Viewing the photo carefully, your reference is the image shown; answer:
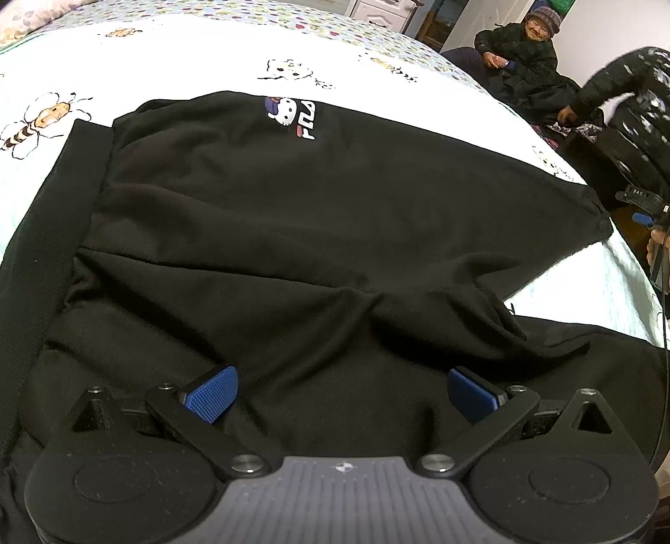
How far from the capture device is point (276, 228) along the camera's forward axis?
18.5 centimetres

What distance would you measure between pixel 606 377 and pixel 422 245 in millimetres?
228

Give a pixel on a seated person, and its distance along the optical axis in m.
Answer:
(526, 49), 1.439 m

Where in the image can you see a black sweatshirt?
(296, 218)

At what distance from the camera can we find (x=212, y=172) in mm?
210

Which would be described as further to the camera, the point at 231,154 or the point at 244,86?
the point at 244,86

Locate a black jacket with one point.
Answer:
[635,101]

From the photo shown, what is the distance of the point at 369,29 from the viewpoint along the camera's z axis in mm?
1123

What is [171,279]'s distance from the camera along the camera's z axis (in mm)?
135

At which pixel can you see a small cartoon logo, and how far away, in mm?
(290, 115), 274 mm

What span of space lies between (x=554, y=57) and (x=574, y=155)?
88.8 centimetres

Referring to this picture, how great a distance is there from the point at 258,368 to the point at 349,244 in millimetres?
97

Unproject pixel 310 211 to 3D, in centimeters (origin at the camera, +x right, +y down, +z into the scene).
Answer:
(-1.7, -4.0, 21.4)

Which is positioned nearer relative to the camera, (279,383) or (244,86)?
(279,383)

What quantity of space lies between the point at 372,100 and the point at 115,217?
0.407 m

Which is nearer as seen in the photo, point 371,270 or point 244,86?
point 371,270

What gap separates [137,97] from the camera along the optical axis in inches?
10.79

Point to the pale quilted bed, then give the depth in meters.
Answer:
[188,49], 0.402 meters

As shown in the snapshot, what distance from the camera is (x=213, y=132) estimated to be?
8.89 inches

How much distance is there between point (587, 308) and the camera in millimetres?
305

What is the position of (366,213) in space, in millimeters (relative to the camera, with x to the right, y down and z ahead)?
(23, -43, 235)

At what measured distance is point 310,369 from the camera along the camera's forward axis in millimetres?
151
